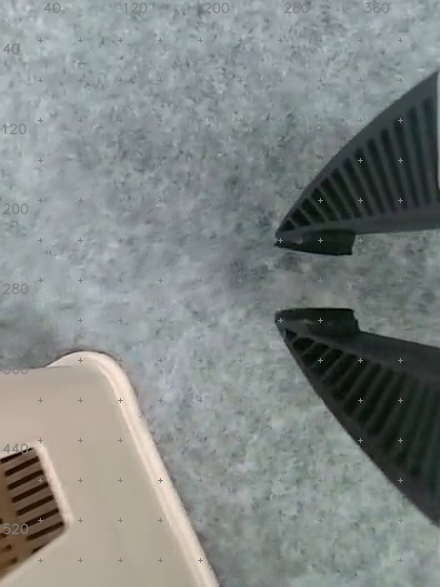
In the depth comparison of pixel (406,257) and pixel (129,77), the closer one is pixel (406,257).
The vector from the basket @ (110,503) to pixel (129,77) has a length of 146 millimeters.
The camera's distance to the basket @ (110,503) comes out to 144 millimeters.
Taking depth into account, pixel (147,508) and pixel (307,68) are 152 millimeters apart.
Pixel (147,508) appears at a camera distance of 161 millimeters.
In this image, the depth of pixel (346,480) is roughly 161 millimeters.
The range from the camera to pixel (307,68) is 170 millimeters.
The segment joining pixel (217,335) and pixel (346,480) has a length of 60 millimeters.
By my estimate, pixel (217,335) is 173 millimeters from the camera.
